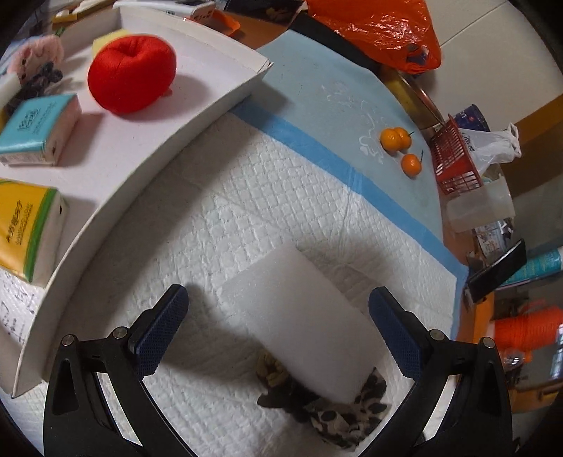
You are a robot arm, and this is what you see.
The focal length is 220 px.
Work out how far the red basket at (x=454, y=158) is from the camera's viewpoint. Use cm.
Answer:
Around 30.6 centimeters
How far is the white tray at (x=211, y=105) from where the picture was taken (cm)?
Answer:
Around 10.7 centimeters
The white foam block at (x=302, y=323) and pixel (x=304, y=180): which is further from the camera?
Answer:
Pixel (x=304, y=180)
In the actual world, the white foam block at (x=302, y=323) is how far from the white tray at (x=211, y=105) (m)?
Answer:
Around 0.147 meters
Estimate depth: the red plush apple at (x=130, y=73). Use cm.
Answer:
Around 8.5 centimeters
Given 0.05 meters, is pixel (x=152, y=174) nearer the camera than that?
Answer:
No
